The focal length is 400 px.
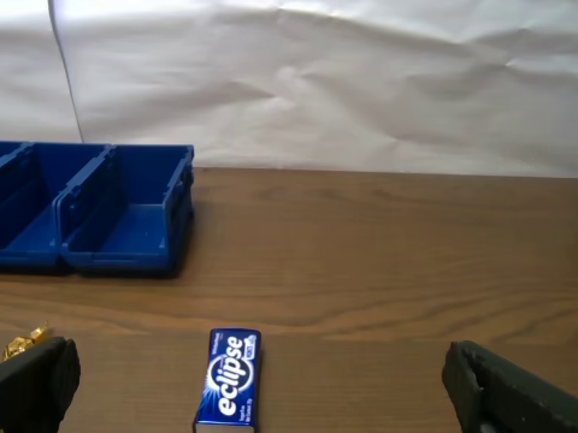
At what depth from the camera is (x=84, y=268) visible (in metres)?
0.354

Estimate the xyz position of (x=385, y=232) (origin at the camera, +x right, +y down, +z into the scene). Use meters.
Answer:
(0.114, 0.019, 0.474)

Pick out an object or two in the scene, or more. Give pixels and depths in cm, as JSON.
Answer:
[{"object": "white sheet", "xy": [364, 84], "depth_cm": 54.9}]

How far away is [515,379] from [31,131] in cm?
66.3

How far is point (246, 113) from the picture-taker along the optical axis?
56.0 cm

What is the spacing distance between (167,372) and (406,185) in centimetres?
43.4

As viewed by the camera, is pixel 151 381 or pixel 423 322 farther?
pixel 423 322

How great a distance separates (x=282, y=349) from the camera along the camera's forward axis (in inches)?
12.11

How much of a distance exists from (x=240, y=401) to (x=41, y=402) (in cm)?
17.8

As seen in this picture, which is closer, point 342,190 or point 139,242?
point 139,242

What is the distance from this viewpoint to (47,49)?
1.656ft

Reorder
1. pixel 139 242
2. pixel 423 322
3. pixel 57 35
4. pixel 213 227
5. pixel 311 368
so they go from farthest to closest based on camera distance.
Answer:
1. pixel 57 35
2. pixel 213 227
3. pixel 139 242
4. pixel 423 322
5. pixel 311 368

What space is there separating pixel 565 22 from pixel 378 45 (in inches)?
9.32

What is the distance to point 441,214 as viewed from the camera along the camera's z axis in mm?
522

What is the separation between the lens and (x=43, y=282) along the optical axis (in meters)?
0.358

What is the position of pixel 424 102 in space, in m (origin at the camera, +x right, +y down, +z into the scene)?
(0.190, -0.160, 0.568)

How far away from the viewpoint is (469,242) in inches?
18.38

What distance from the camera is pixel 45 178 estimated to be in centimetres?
46.7
